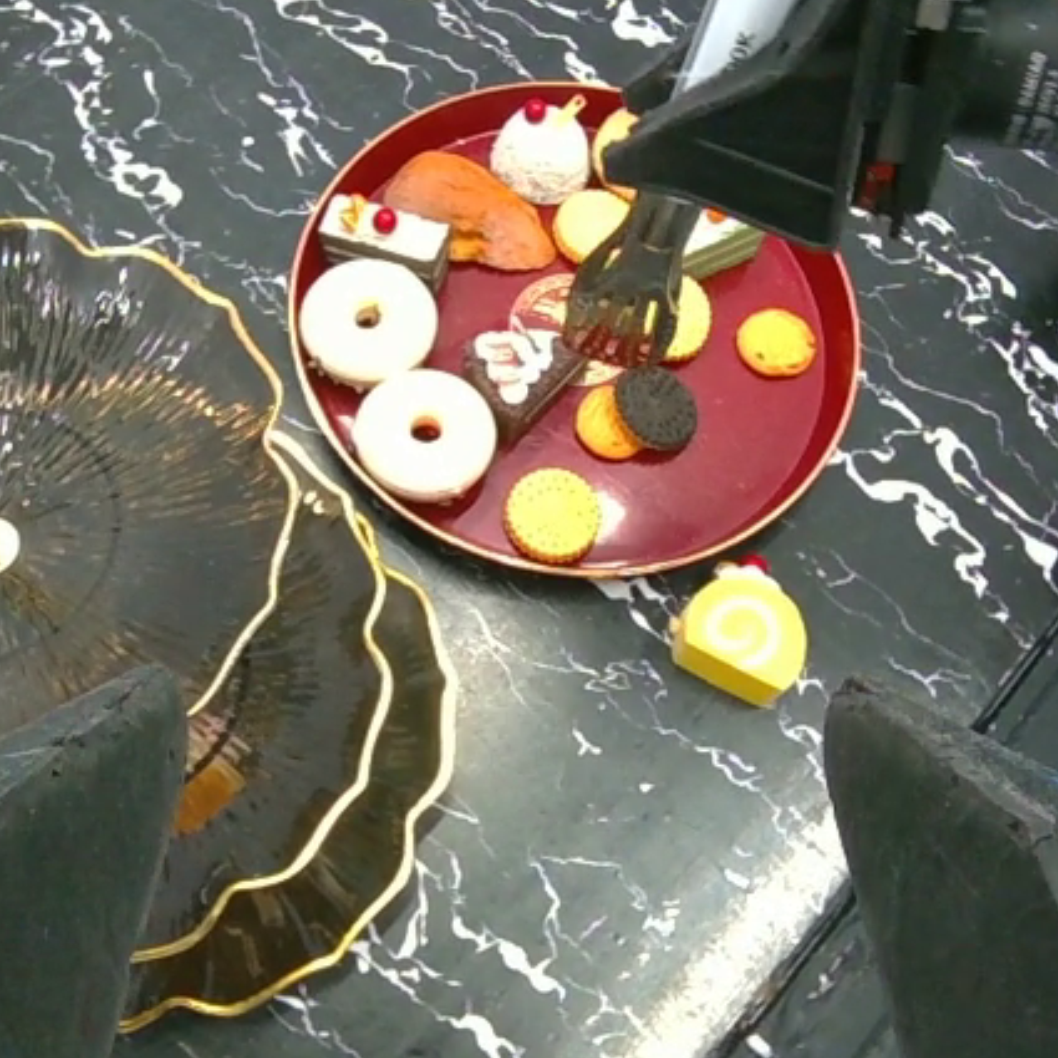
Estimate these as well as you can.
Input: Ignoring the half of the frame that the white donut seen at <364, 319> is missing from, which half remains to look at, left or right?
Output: left
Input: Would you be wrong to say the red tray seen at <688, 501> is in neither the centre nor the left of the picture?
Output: no
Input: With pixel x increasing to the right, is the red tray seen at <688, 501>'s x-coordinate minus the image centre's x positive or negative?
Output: positive
